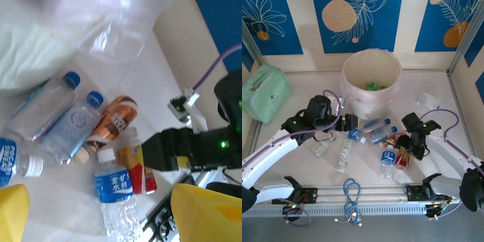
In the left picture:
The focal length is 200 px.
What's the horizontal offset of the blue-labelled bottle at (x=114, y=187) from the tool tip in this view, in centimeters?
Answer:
Right 2.6 centimeters.
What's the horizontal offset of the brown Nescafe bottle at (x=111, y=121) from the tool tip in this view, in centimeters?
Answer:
Right 2.4 centimeters.
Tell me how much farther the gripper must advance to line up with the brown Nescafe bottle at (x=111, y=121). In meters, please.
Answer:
About 0.259 meters.
